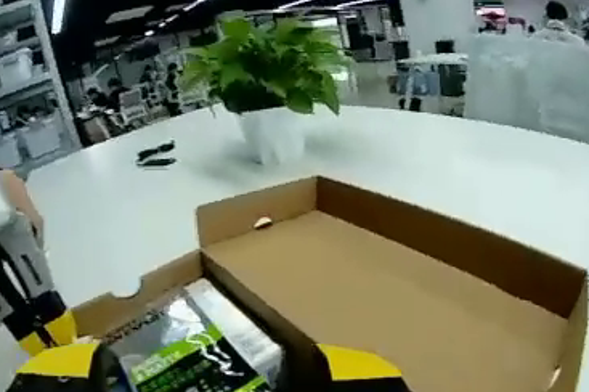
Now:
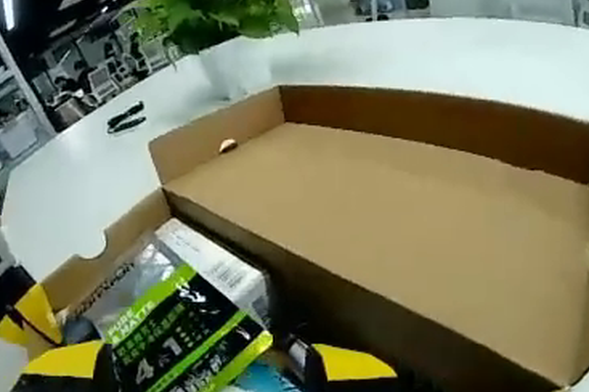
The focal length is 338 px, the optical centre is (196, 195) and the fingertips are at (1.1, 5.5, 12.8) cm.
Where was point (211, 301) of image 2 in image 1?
[234, 364]
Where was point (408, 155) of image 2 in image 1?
[420, 268]
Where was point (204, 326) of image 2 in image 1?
[225, 383]
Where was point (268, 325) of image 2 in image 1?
[276, 388]
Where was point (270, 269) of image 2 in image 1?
[286, 345]
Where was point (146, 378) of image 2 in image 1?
out of view
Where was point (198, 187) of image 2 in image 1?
[232, 256]
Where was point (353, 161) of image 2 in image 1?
[372, 265]
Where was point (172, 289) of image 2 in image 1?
[199, 346]
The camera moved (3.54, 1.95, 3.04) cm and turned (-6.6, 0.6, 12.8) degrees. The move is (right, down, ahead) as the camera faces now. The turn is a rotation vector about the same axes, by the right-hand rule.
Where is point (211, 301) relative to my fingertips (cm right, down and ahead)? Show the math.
In image 1: (234, 364)
Lens distortion: too large to triangulate
Depth ≈ 18.3 cm
Right of the camera ≈ 0.8 cm
Down from the camera ≈ 5.9 cm
Offset = (right, down, depth) - fingertips = (0.8, 5.9, 18.3) - (1.1, 5.5, 12.8) = (-0.3, 0.4, 5.5) cm
Would closing now pinch that exact spot? no
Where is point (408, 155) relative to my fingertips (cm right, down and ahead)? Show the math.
In image 1: (420, 268)
Lens distortion: too large to triangulate
Depth ≈ 20.3 cm
Right of the camera ≈ 14.9 cm
Down from the camera ≈ -2.8 cm
Offset = (right, down, depth) - fingertips = (14.9, -2.8, 20.3) - (1.1, 5.5, 12.8) = (13.8, -8.3, 7.5) cm
Would closing now pinch that exact spot? no
